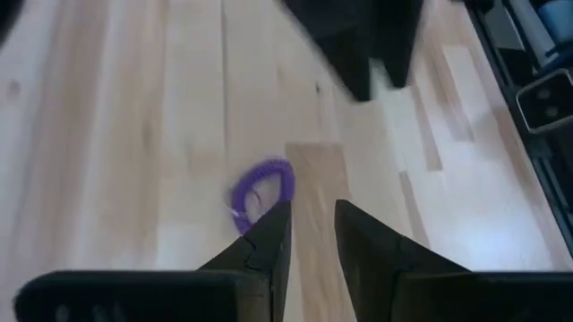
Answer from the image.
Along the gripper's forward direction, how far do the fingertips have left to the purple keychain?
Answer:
9.6 cm
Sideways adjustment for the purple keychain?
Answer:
left by 2.1 cm
